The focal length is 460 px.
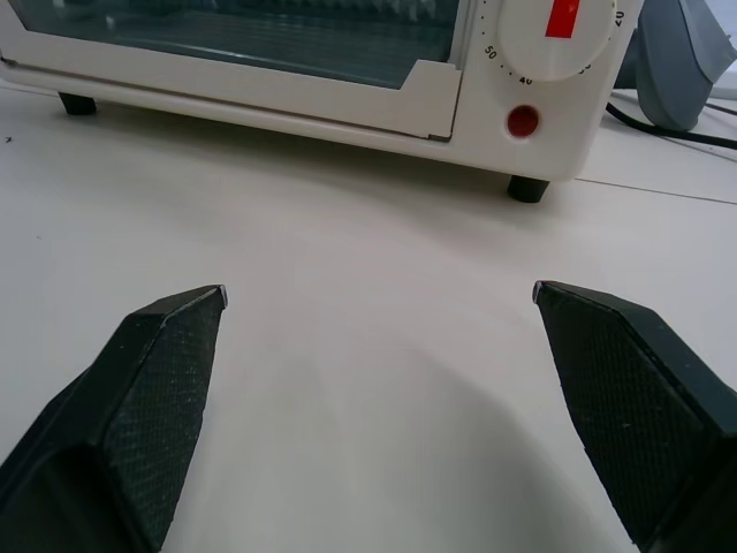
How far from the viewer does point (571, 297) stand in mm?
89

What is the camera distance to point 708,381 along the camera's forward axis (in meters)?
0.061

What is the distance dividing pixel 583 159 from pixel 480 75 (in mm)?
56

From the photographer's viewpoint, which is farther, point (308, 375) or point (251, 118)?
point (251, 118)

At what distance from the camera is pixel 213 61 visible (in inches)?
8.29

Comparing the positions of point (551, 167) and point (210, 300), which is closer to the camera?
point (210, 300)

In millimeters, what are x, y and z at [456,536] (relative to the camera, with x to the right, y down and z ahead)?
(18, 51, 87)

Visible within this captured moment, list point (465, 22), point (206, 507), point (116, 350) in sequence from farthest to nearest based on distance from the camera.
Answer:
point (465, 22) > point (206, 507) > point (116, 350)

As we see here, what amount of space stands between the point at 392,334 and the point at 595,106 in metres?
0.122

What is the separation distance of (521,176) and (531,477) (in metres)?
0.139

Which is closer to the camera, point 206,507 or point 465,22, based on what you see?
point 206,507

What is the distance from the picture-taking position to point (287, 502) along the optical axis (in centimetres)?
9.3

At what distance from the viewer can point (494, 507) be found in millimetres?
91

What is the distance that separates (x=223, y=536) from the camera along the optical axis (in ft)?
0.280

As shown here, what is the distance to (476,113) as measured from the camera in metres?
0.191

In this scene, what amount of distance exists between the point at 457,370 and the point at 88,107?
0.953ft

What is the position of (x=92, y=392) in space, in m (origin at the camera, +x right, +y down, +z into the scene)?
(-0.037, 0.016, 0.061)

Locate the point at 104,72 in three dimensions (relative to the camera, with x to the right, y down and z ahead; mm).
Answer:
(-132, -104, 230)

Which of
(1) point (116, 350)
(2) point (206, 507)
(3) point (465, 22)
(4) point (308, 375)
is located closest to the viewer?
(1) point (116, 350)

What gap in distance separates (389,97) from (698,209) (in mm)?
165

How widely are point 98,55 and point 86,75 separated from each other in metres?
0.018

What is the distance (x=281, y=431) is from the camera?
10.7cm

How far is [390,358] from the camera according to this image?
0.422 ft
